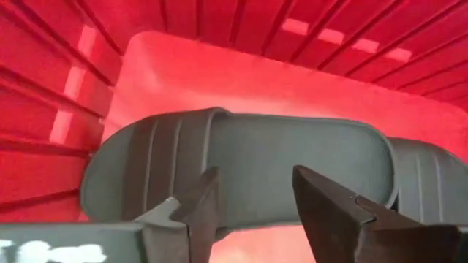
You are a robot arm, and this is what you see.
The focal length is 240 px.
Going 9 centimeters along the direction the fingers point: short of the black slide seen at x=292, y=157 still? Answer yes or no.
no
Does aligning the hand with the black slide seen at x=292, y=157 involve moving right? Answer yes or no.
yes
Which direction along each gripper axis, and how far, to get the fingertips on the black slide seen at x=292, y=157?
right: 3.2 centimeters, down: 2.2 centimeters and forward: 6.0 centimeters
